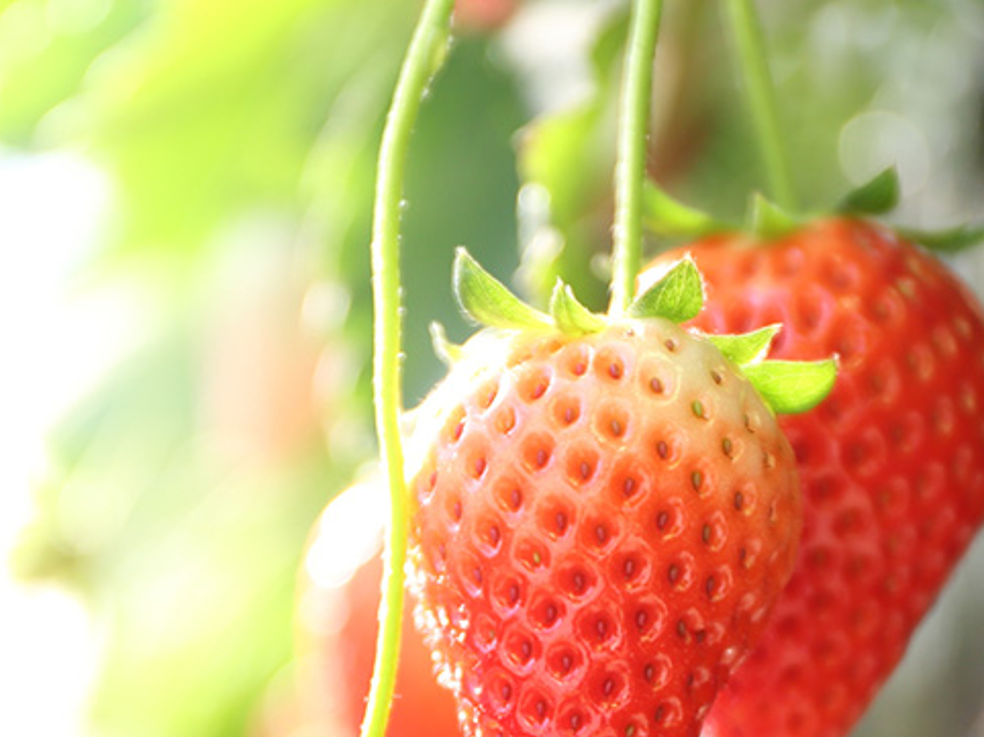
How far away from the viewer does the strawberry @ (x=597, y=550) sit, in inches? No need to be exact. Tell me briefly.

From the viewpoint of this photo, the strawberry @ (x=597, y=550) is 8 in away.

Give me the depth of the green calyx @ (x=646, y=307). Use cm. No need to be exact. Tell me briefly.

From the lens, the green calyx @ (x=646, y=307) is about 20 cm away.

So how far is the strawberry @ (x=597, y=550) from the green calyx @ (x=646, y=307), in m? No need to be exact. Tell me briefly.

distance from the strawberry @ (x=597, y=550) to the green calyx @ (x=646, y=307) is roughly 0.02 m

